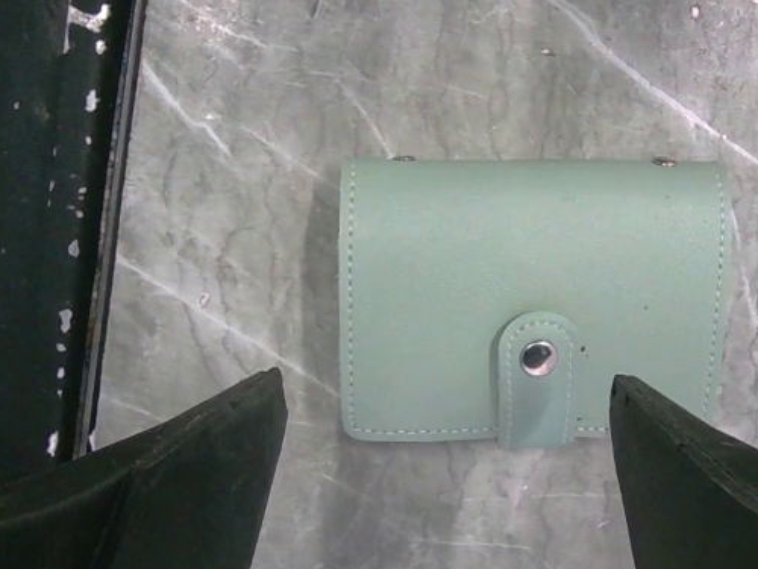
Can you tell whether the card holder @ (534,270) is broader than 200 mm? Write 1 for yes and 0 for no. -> 0
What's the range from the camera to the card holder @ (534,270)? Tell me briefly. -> Seen from the camera, the card holder @ (534,270) lies at a depth of 172 mm.
